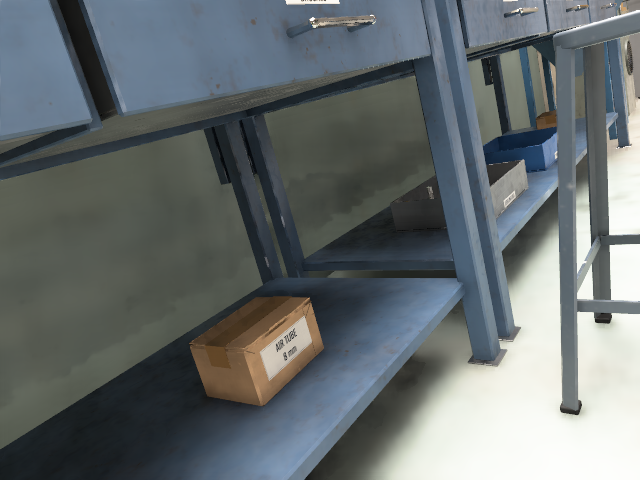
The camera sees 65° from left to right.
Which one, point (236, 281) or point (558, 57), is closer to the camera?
point (558, 57)

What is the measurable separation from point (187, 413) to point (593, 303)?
0.715 meters

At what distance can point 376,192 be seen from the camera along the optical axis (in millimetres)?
2314

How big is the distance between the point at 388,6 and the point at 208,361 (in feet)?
2.187

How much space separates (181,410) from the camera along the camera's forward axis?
88.8cm

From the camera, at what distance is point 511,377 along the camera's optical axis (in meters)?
1.065

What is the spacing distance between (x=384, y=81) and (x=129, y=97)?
59.32 inches

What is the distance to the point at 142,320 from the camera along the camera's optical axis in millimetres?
1378

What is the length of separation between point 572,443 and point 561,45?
0.646 m

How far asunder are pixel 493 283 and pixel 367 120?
4.233 ft

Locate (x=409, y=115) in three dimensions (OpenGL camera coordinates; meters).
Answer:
(0.459, 0.639, -2.586)

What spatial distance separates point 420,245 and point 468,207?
38.0 cm

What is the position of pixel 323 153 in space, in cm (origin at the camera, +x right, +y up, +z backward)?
(1.4, 34.8, -202.5)

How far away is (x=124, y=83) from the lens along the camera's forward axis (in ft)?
1.506

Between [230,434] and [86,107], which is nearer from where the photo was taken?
[86,107]

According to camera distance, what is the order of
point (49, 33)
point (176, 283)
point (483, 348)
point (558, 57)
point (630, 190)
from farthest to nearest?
point (630, 190) > point (176, 283) > point (483, 348) > point (558, 57) > point (49, 33)

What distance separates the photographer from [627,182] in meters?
2.159

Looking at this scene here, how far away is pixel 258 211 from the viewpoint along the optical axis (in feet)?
4.725

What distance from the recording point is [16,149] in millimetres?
562

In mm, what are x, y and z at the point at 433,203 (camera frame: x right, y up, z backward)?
(336, 108, -1493)

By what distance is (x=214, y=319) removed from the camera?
128.6cm

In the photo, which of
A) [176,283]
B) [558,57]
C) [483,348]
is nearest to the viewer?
[558,57]

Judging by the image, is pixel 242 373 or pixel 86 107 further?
pixel 242 373
